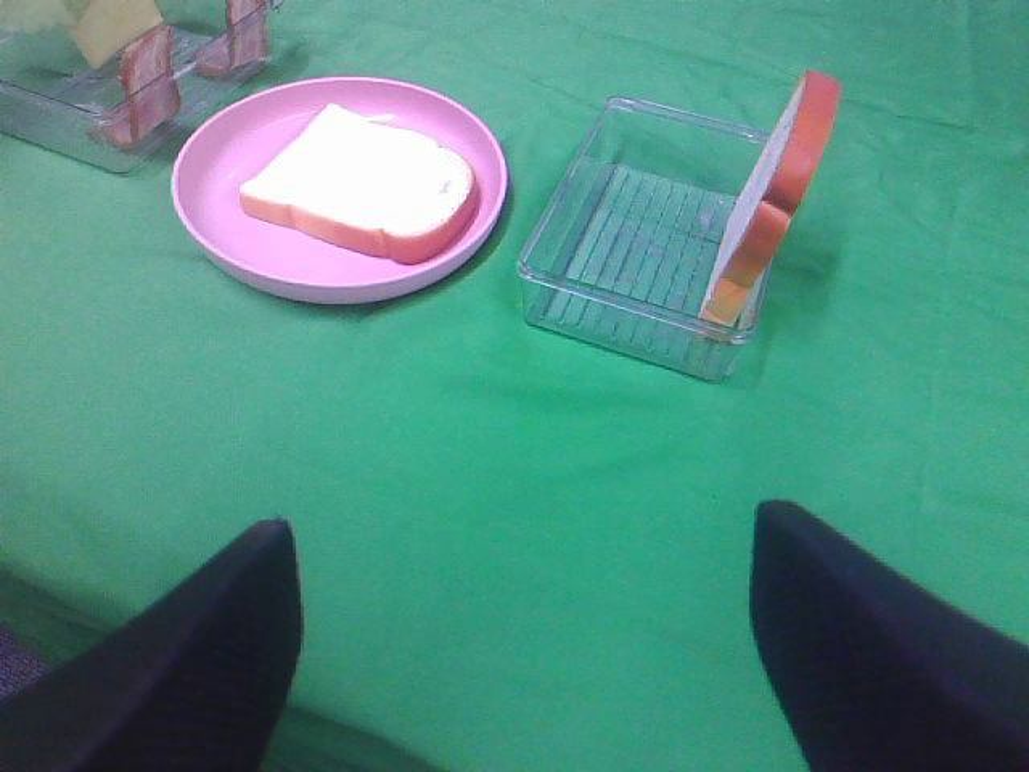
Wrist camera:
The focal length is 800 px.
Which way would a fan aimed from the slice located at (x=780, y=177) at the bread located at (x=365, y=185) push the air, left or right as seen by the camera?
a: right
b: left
b

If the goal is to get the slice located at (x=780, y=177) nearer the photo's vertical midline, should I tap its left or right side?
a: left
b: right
b

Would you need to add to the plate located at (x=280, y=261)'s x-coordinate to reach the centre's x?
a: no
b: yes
b

